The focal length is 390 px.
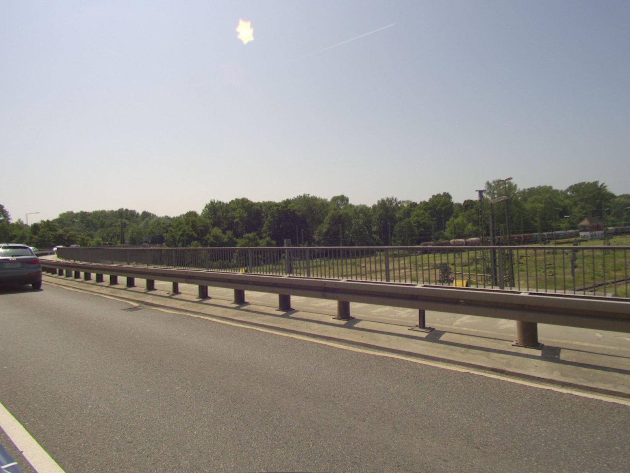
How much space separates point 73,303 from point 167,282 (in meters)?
3.23

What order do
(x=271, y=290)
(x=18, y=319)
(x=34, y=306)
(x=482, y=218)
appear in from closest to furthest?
(x=271, y=290) → (x=18, y=319) → (x=34, y=306) → (x=482, y=218)

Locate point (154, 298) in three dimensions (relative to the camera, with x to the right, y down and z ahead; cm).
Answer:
(-417, 156, 993)

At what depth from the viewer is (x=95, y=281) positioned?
15190 mm

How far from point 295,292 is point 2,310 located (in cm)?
800

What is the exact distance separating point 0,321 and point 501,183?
30.0 meters

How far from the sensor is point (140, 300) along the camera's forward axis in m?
9.84

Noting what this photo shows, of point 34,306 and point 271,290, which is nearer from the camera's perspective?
point 271,290

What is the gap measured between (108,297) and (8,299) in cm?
342

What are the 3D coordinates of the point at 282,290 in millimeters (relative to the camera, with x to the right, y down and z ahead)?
(-589, 939, 7008)

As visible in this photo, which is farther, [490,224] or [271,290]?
[490,224]

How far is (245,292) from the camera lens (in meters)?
7.52

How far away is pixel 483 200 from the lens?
195ft

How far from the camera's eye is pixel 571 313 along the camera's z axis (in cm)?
437

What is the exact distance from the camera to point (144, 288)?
39.8 feet

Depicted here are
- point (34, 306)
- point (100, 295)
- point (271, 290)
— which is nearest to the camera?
point (271, 290)

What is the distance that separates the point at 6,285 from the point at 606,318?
1372 cm

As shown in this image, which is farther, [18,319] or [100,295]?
[100,295]

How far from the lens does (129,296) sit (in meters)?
10.6

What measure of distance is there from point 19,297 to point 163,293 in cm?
506

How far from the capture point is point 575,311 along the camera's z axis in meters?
4.36

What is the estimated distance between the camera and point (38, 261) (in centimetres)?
1160

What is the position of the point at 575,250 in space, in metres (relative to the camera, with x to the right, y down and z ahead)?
(4.32, 0.22, 6.87)
